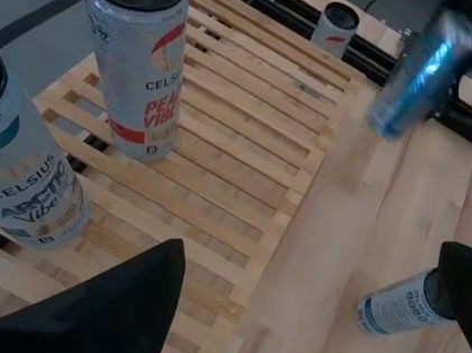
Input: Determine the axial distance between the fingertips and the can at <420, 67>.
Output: ~31.2cm
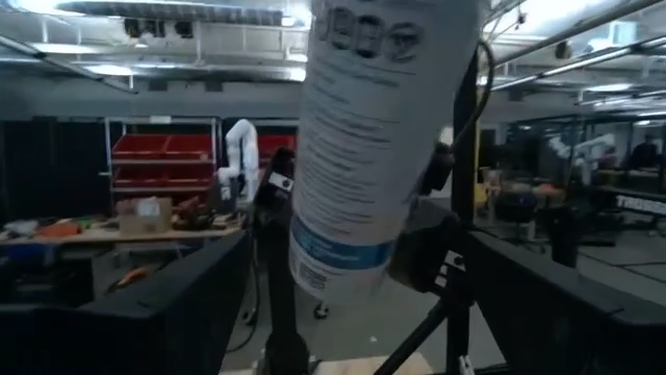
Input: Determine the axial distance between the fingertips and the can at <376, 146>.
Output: ~2.8cm
